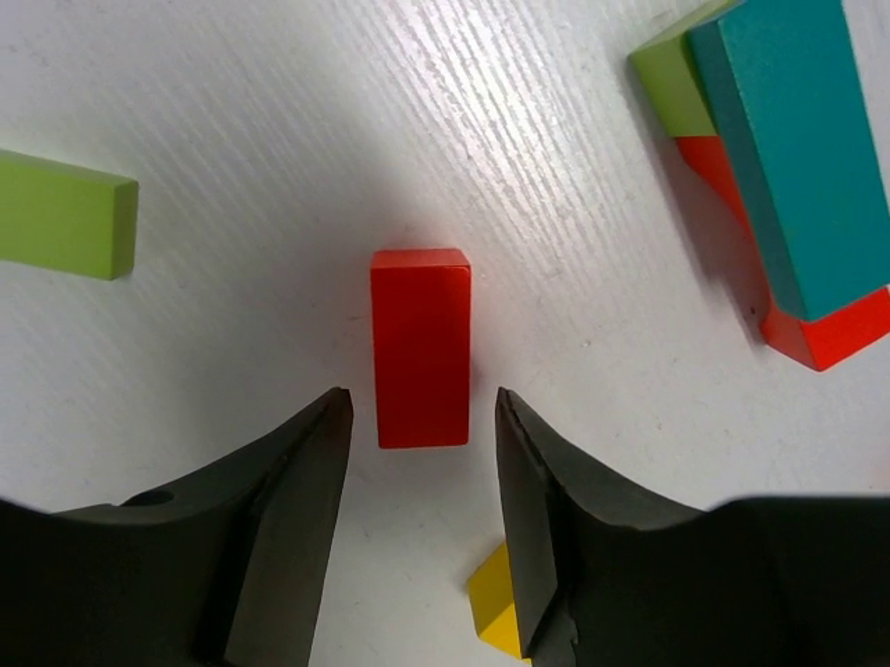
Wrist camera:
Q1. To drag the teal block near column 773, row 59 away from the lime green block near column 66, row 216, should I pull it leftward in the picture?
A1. no

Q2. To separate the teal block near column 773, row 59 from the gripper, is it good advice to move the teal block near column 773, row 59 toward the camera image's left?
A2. no

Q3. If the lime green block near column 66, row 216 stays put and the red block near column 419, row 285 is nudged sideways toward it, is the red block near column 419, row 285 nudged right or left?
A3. left

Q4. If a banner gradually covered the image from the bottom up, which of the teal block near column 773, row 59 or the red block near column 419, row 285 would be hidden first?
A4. the red block

